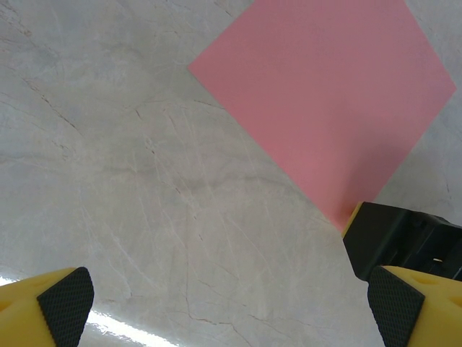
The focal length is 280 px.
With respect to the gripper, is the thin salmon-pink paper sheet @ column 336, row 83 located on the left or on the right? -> Confirmed: right.
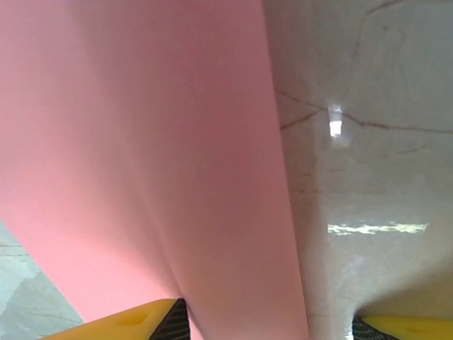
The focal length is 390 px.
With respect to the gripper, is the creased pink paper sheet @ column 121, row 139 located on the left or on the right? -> Confirmed: left.
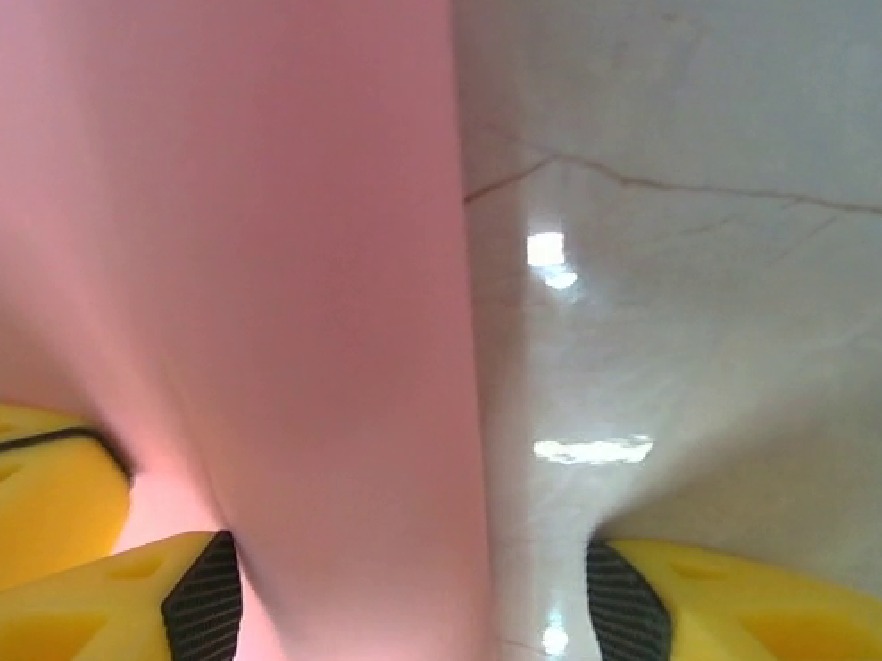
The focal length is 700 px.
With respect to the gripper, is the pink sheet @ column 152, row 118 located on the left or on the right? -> Confirmed: left.
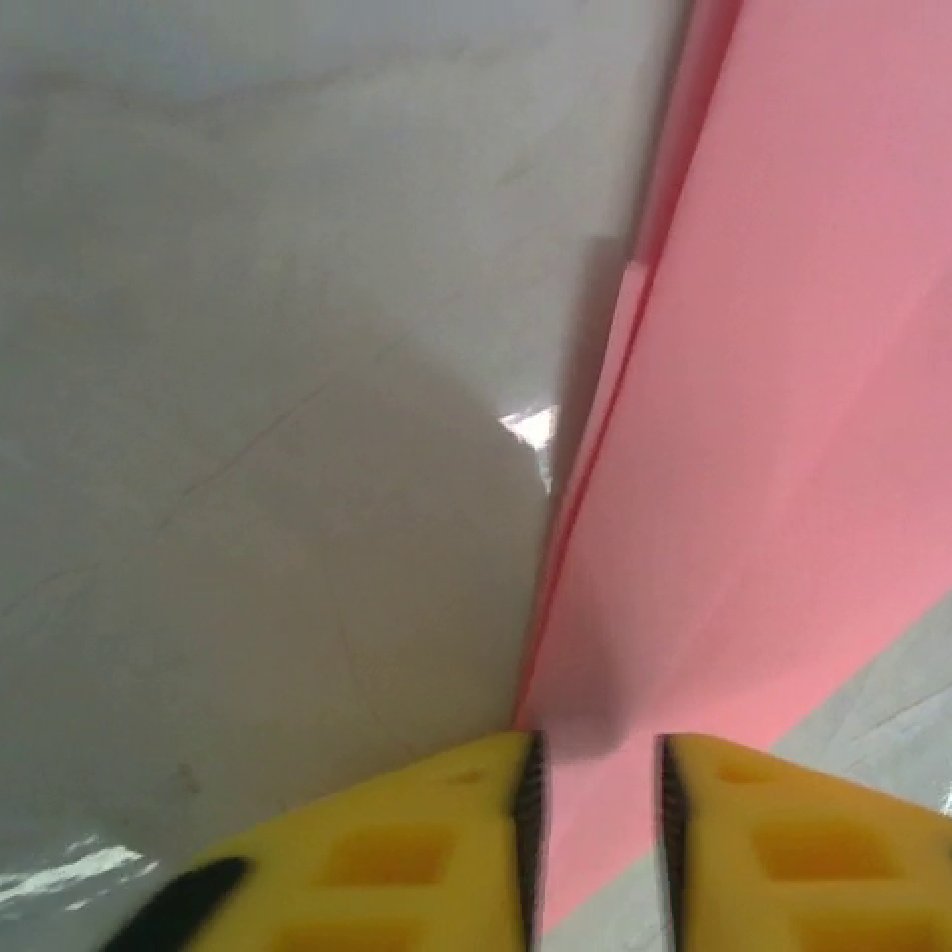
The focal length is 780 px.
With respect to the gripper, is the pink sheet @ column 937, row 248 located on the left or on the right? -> Confirmed: right.
